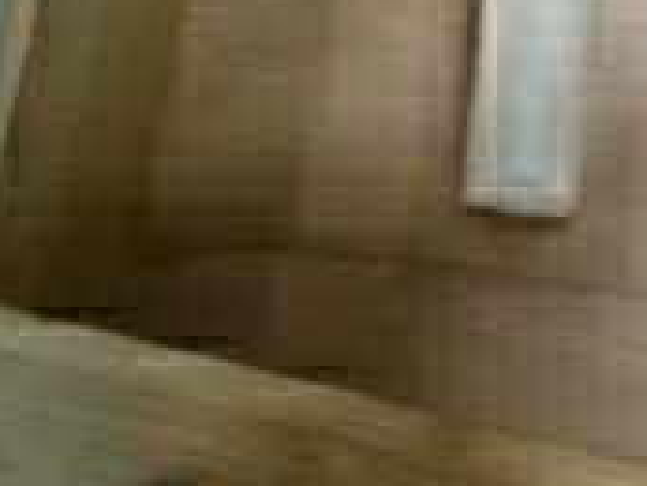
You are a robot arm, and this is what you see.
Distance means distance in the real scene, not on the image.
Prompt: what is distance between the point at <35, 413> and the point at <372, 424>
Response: Around 7.0 centimetres, point to point.

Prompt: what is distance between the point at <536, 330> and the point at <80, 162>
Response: Around 13.2 centimetres, point to point.

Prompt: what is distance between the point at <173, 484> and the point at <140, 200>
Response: Around 12.4 centimetres, point to point.

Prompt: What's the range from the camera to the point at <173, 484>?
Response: The depth is 24.4 centimetres.

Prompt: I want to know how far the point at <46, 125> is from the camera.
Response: About 28.6 centimetres from the camera.

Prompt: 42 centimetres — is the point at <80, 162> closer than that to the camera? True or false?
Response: true

